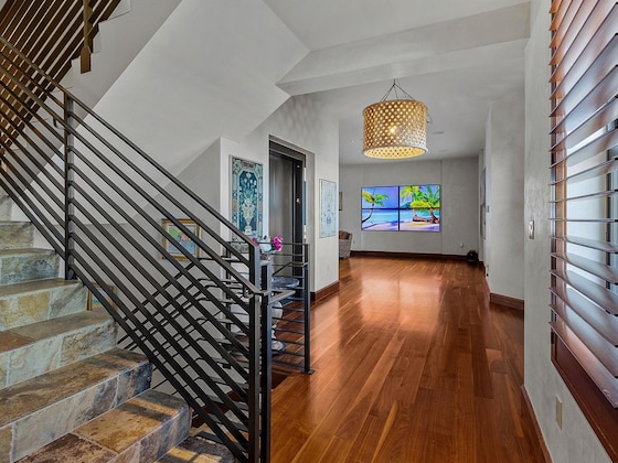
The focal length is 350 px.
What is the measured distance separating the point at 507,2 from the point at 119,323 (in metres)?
3.12

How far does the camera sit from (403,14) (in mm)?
2567

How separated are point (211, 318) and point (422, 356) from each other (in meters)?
2.24

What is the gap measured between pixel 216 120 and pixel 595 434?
124 inches

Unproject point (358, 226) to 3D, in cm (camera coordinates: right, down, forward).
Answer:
(158, -16, 1120)

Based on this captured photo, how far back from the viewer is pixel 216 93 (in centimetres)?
286

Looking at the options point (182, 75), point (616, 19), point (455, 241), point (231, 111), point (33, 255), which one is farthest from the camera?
point (455, 241)

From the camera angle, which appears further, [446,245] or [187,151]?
[446,245]

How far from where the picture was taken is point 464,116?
5.89 metres

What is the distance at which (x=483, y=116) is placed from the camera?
5920 millimetres

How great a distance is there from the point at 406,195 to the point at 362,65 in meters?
8.09

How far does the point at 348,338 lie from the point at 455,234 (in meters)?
7.43

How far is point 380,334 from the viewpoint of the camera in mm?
3692

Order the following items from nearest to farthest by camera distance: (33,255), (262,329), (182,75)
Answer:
(262,329) → (33,255) → (182,75)

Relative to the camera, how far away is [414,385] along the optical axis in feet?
8.47

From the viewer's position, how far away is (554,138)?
160 centimetres

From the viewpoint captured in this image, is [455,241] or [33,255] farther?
[455,241]

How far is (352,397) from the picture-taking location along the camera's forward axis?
2.42 metres

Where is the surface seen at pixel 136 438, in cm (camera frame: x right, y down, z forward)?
(-64, 77, 131)

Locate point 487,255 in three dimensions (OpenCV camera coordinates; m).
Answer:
(3.09, 0.41, 6.02)

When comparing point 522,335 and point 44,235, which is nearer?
point 44,235

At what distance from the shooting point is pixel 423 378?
8.80 ft

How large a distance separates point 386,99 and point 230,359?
14.7 ft
